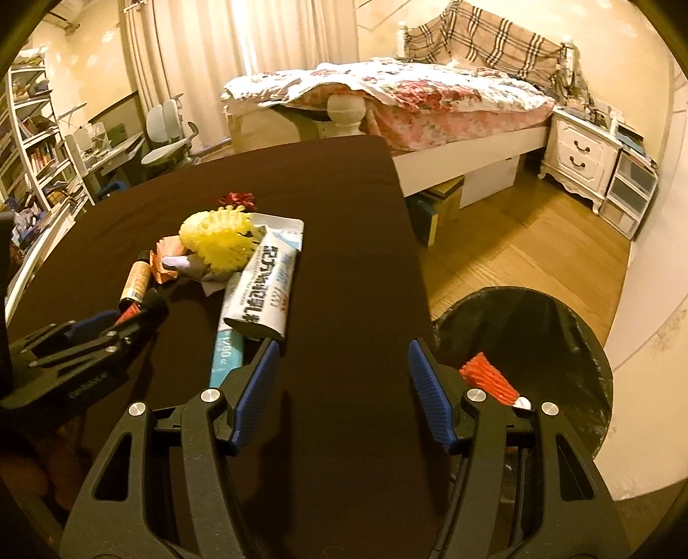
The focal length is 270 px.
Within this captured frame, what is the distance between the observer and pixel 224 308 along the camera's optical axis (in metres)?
0.153

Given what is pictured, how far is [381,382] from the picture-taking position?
123 millimetres

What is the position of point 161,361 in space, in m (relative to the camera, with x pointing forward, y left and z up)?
(0.141, 0.124, -0.057)

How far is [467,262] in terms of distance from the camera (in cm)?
94.4

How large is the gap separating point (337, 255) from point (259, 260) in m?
0.057

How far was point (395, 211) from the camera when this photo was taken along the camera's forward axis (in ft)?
0.710

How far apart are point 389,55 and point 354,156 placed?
10.235ft

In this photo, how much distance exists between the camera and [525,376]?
0.926ft

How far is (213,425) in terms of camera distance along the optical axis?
61 millimetres

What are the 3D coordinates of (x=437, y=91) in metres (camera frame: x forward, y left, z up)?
(0.616, -0.279, 0.562)

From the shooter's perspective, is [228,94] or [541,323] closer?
[541,323]

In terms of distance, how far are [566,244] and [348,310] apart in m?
1.362

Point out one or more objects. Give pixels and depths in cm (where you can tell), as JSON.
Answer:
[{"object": "black-lined bin", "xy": [559, 327], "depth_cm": 25.7}, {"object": "orange foam net", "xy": [488, 379]}, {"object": "toothpaste tube", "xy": [262, 293], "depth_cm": 14.2}]

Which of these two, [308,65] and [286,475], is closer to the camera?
[286,475]

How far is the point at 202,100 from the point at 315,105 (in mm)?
2270

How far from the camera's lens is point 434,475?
0.088 m

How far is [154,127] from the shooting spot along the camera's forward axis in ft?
5.205

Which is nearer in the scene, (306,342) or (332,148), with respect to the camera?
(306,342)
